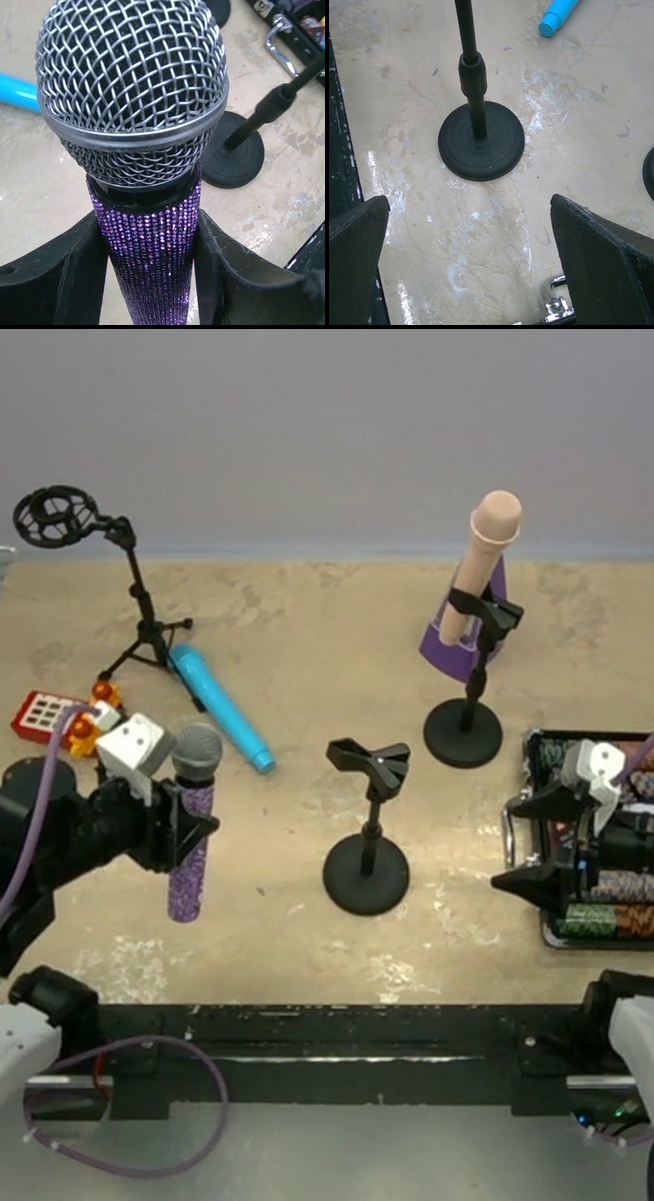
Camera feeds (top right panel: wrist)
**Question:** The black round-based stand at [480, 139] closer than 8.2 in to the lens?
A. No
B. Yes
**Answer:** A

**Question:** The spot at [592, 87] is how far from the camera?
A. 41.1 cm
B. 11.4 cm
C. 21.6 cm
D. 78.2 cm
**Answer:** A

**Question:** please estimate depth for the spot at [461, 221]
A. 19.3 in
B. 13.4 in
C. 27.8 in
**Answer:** B

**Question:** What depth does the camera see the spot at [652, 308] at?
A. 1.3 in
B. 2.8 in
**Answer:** B

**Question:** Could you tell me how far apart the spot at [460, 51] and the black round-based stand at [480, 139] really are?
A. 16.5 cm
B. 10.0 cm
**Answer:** A

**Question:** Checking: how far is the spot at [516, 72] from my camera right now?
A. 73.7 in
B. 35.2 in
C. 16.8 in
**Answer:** C

